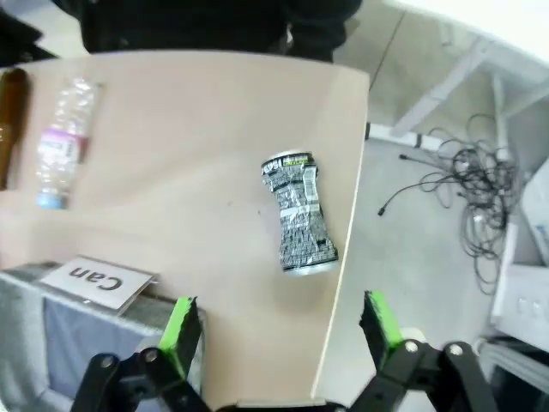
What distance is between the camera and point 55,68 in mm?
355

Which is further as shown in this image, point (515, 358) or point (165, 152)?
point (515, 358)

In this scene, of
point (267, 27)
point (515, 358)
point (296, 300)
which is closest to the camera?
point (296, 300)

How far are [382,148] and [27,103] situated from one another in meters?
1.192

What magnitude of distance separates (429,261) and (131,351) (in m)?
1.163

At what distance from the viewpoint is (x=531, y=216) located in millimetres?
1091

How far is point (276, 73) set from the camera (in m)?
0.332

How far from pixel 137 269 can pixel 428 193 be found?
1.174 meters

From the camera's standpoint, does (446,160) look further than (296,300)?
Yes

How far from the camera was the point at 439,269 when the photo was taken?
1.147m

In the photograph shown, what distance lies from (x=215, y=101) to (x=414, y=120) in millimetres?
880

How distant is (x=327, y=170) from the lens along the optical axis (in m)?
0.322

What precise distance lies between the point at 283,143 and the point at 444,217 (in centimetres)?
109.9

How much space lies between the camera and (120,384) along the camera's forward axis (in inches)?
3.21

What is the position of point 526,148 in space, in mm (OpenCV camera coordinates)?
(1257, -319, 1154)

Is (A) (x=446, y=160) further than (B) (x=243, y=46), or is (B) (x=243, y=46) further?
(A) (x=446, y=160)

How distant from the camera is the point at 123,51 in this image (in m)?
0.350

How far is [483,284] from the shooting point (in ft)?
3.696

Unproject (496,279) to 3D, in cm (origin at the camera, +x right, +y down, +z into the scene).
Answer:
(100.4, 30.0, 112.4)

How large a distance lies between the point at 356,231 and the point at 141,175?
3.201ft

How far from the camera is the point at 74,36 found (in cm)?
121.8

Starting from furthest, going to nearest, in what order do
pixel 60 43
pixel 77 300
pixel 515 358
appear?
pixel 60 43 > pixel 515 358 > pixel 77 300

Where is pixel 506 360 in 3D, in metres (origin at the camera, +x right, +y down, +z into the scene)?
(0.899, 0.569, 0.856)
